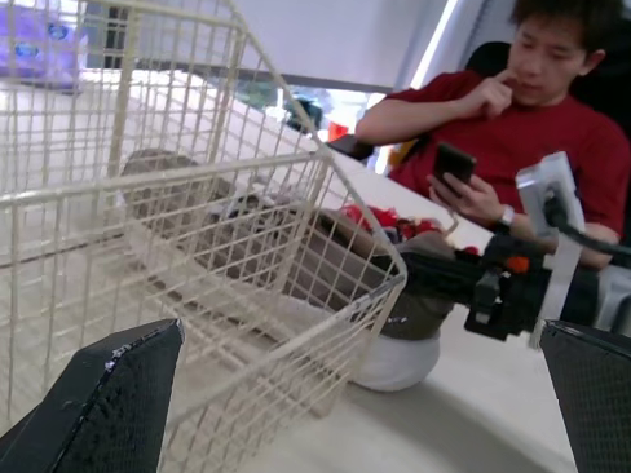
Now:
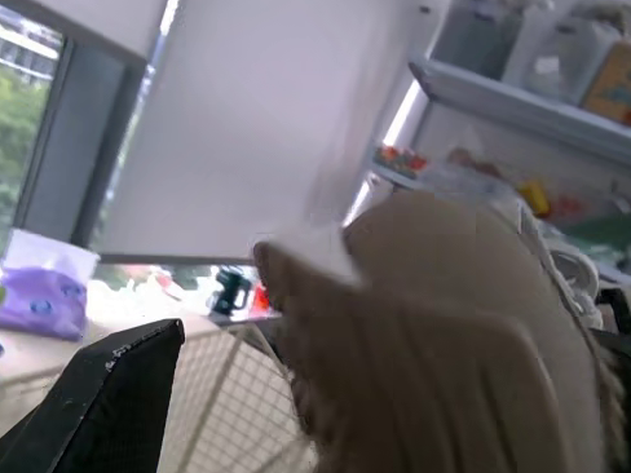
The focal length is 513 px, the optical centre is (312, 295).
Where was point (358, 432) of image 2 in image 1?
moved
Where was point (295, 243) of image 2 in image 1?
moved
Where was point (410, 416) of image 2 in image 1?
moved
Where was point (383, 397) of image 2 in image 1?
moved
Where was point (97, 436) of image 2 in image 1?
on the gripper
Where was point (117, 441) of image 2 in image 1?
on the gripper
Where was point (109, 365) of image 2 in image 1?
on the gripper
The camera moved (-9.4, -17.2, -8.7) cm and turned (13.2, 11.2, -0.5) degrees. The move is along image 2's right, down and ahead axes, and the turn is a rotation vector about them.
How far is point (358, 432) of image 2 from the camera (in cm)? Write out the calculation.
Match in image 1: it moved, so can't triangulate
Depth by eye ≈ 7.6 cm
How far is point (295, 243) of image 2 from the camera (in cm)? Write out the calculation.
Match in image 1: it moved, so can't triangulate
Depth by eye ≈ 8.9 cm
